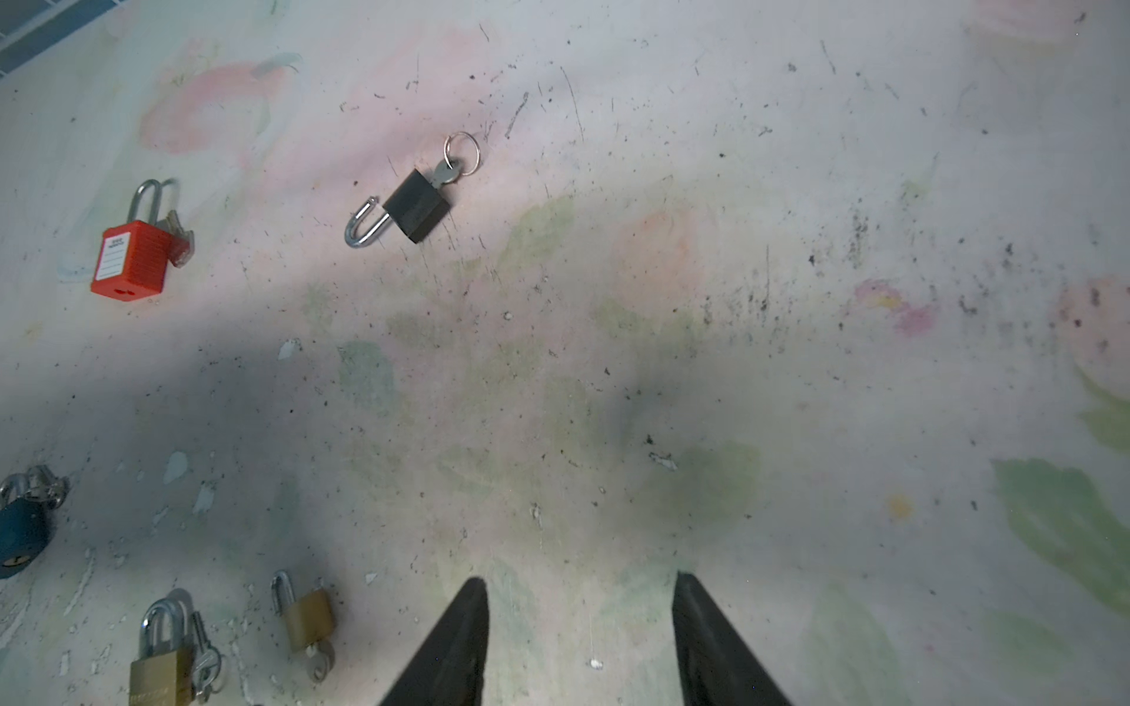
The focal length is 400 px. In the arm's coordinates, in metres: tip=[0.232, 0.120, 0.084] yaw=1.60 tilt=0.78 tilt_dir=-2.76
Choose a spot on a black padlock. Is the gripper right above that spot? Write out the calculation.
Black padlock: pixel (417, 205)
Spot straight below the gripper: (629, 547)
Error right in the image ≈ -0.106 m
Error up in the image ≈ 0.161 m
Image right, in the arm's axes = (cos(yaw), sin(yaw)) = (cos(1.60), sin(1.60)) = (-0.029, 1.000)
Image up, in the arm's axes = (-sin(yaw), cos(yaw)) = (-1.000, -0.029)
Move = error right × image right + error up × image up = -0.106 × (-0.029, 1.000) + 0.161 × (-1.000, -0.029) = (-0.158, -0.111) m
New position = tip + move = (0.232, 0.120) + (-0.158, -0.111) = (0.074, 0.009) m
Length of the move = √((-0.158)² + (-0.111)²) = 0.193 m
Lined up (within 0.02 m)? 0.193 ≥ 0.02, so no
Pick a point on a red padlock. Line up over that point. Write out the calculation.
Red padlock: pixel (132, 260)
Spot straight below the gripper: (629, 547)
Error right in the image ≈ -0.332 m
Error up in the image ≈ 0.165 m
Image right, in the arm's axes = (cos(yaw), sin(yaw)) = (cos(1.60), sin(1.60)) = (-0.029, 1.000)
Image up, in the arm's axes = (-sin(yaw), cos(yaw)) = (-1.000, -0.029)
Move = error right × image right + error up × image up = -0.332 × (-0.029, 1.000) + 0.165 × (-1.000, -0.029) = (-0.155, -0.337) m
New position = tip + move = (0.232, 0.120) + (-0.155, -0.337) = (0.077, -0.217) m
Length of the move = √((-0.155)² + (-0.337)²) = 0.371 m
Already lined up (within 0.02 m)? 0.371 ≥ 0.02, so no
